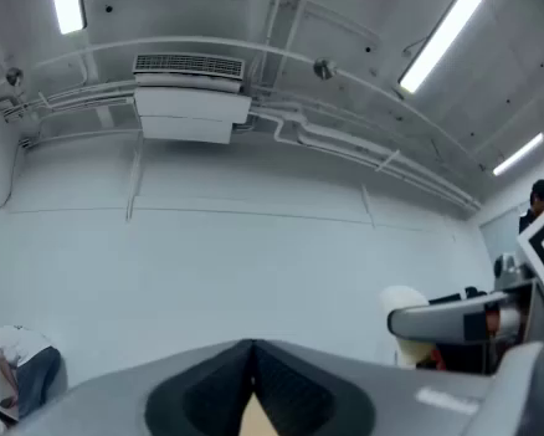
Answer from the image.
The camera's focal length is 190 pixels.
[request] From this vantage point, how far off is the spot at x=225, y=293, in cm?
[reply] 123
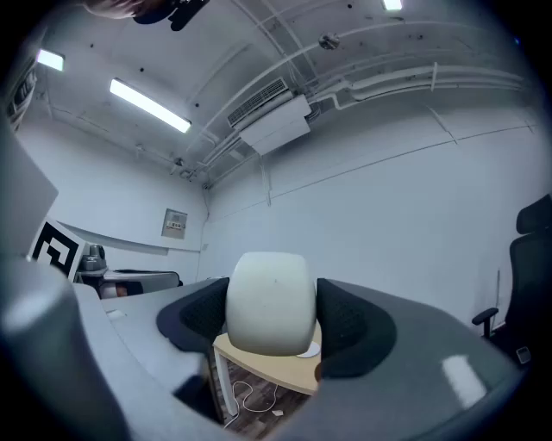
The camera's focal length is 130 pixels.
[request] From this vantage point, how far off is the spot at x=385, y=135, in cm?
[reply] 107
